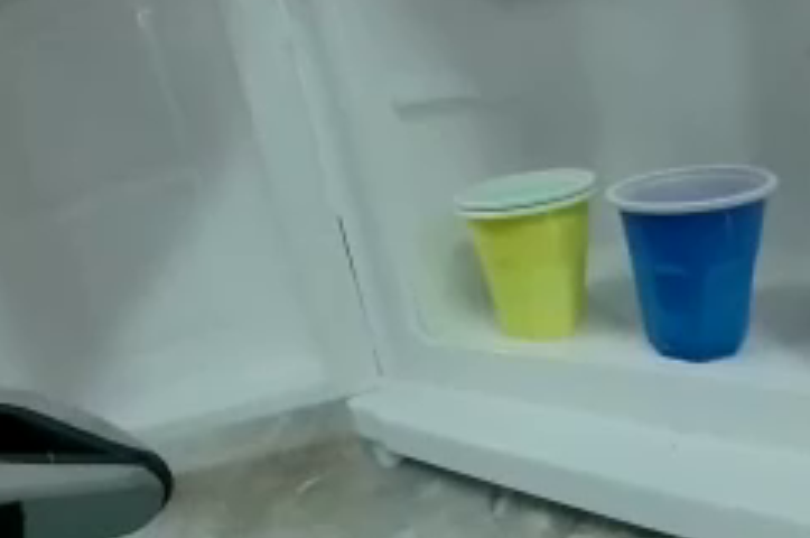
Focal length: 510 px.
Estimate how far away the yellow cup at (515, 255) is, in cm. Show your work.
Actual span ≈ 5.8 cm
Edge pixels: (475, 255), (586, 255)
Span in the image = 586 - 475 = 111 px
Depth = focal length * actual span / span in the image = 510 * 5.8 / 111 = 26.6 cm
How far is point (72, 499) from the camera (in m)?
0.157
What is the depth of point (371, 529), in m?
0.286
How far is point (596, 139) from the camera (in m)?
0.325
